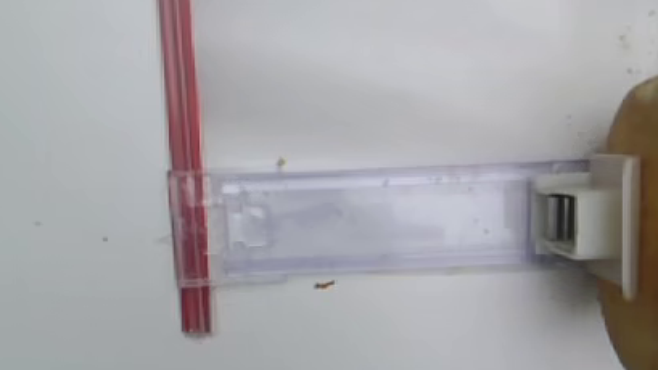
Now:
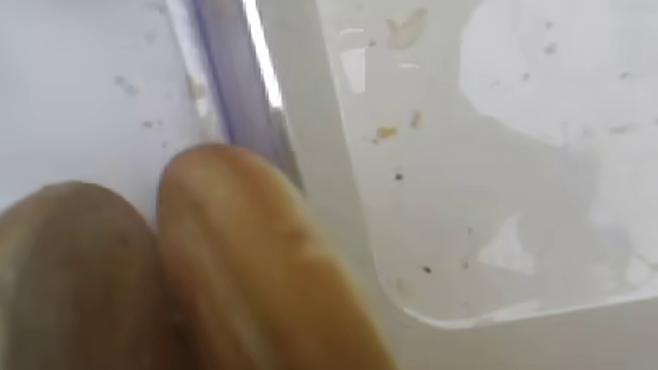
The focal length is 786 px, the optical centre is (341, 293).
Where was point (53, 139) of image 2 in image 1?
[564, 68]
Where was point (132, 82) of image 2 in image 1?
[631, 39]
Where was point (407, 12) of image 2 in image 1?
out of view
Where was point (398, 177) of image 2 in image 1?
out of view
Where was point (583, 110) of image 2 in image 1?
out of view
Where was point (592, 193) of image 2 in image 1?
out of view
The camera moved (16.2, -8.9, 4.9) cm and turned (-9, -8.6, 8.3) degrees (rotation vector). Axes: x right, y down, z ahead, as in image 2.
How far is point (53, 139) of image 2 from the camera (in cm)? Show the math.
Same point in image 1: (564, 68)
Lens distortion: small
With the camera's turn undone = (564, 68) rotated by (9, 8.6, -8.3) degrees = (668, -134)
Shift in x = 668 - 53 = 615 px
Pixels from centre = 668 - 341 = 327 px
Depth = (focal length × move right - pixels from centre × move ahead) / shift = (786 × 16.2 - 327 × 4.9) / 615 = (12733.2 - 1602.3) / 615 = 11130.9 / 615 = 18.1 cm
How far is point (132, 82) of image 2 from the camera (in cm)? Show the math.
Same point in image 1: (631, 39)
Lens distortion: small
With the camera's turn undone = (631, 39) rotated by (9, 8.6, -8.3) degrees = (745, -186)
Shift in x = 745 - 132 = 613 px
Pixels from centre = 745 - 341 = 404 px
Depth = (focal length × move right - pixels from centre × move ahead) / shift = (786 × 16.2 - 404 × 4.9) / 613 = (12733.2 - 1979.6) / 613 = 10753.6 / 613 = 17.5 cm
